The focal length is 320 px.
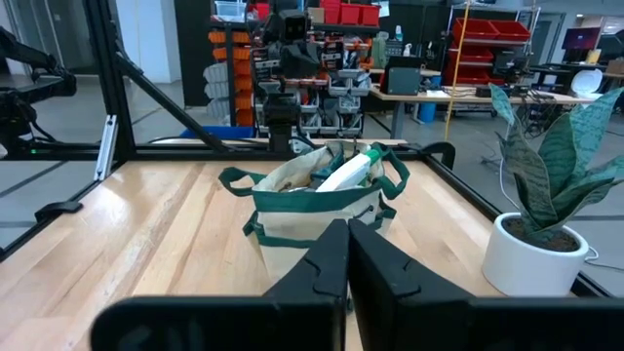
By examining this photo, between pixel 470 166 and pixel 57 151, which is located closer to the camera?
pixel 57 151

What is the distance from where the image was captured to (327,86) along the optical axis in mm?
2266

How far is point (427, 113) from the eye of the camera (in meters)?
3.96

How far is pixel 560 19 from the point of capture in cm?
443.4

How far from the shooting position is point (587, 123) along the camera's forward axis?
33.0cm

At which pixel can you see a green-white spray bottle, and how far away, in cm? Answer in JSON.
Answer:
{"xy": [343, 171], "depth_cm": 30.6}

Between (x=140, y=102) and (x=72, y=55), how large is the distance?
1.71 meters

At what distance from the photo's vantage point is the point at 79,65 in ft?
14.91

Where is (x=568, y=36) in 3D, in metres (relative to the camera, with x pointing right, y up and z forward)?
(3.407, 1.893, 4.175)

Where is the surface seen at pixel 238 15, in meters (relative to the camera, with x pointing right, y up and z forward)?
(-0.626, 1.368, 2.632)

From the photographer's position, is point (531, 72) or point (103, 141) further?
point (531, 72)

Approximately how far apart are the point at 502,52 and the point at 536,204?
4369mm

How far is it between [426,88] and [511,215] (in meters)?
2.21

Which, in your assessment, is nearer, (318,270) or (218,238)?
(318,270)

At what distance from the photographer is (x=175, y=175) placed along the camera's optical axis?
2.221 feet

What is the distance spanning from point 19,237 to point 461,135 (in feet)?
14.09

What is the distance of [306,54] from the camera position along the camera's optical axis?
0.57 meters

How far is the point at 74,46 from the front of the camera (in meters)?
4.46
